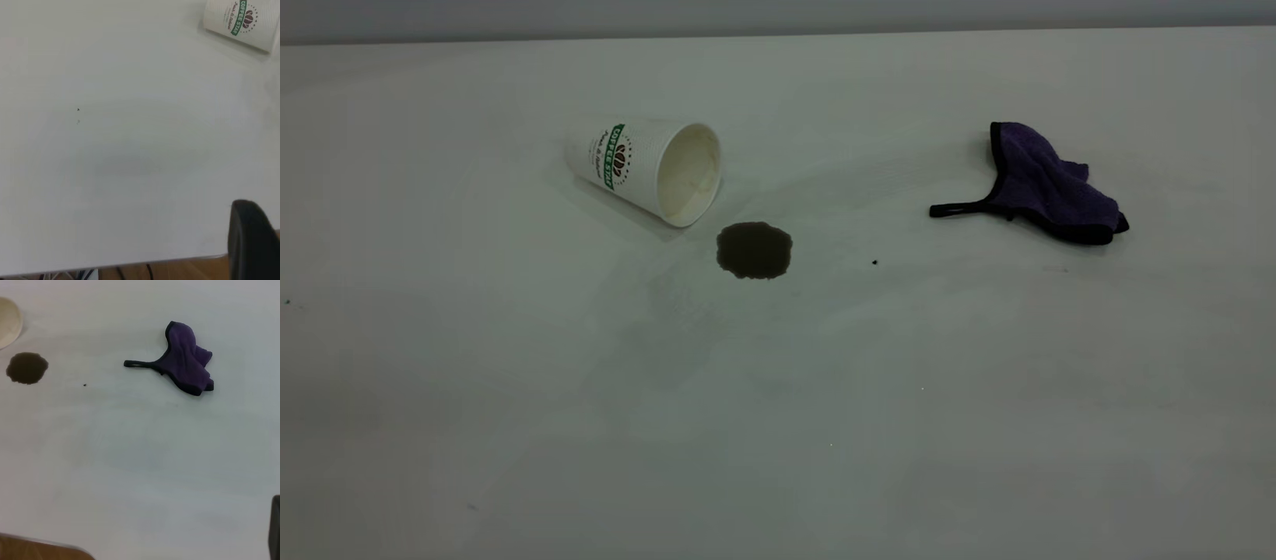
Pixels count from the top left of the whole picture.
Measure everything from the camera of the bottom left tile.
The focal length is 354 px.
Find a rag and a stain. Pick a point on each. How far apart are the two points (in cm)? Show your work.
Rag: at (187, 365), depth ≈ 58.5 cm
Stain: at (26, 367), depth ≈ 58.8 cm
Offset across the image ≈ 26.3 cm
Depth offset = 58.8 − 58.5 = 0.3 cm
Straight-line distance = √(offset across the image² + depth offset²) = √(26.3² + 0.3²) = 26.3 cm
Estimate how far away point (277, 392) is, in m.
0.58
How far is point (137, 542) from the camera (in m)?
0.45
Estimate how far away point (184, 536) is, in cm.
45.9
